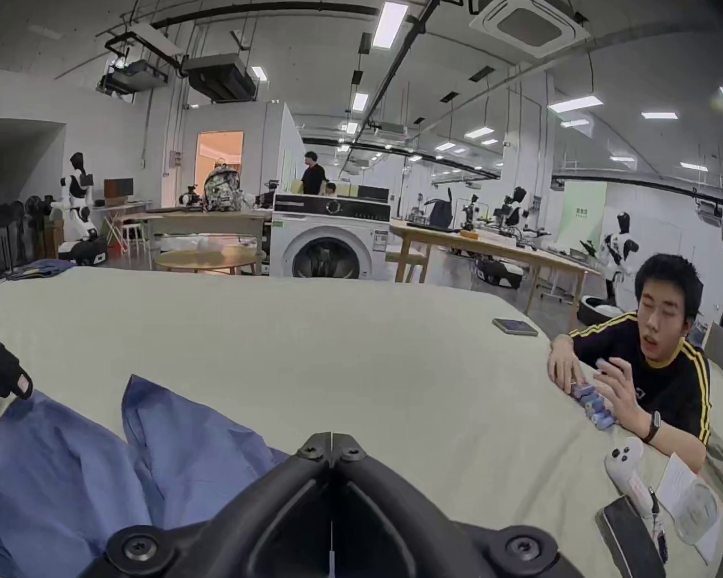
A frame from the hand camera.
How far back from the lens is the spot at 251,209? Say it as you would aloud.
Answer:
one hundred forty-eight centimetres
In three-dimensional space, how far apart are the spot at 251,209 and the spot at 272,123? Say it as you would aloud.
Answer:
five hundred twenty-three centimetres
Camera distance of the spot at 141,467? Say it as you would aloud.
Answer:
eighteen centimetres
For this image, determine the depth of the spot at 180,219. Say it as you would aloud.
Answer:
one hundred twenty-seven centimetres
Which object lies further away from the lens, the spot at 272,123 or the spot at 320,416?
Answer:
the spot at 272,123
